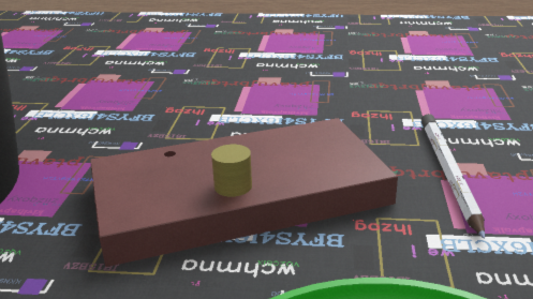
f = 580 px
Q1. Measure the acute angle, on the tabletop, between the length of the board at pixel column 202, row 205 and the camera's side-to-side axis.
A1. approx. 18°

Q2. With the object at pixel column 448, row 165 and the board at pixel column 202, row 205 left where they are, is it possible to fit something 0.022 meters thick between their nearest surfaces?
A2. yes

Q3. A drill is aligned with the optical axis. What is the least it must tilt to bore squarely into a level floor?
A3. approx. 62°

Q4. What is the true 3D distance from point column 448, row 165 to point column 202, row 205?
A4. approx. 0.161 meters

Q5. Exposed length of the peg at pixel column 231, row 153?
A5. approx. 0.022 meters

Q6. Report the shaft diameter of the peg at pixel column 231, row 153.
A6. approx. 0.022 meters

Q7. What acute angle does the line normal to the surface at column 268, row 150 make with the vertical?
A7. approx. 0°

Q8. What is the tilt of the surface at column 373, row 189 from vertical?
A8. approx. 0°

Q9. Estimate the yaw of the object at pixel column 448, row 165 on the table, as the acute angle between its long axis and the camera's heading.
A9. approx. 3°

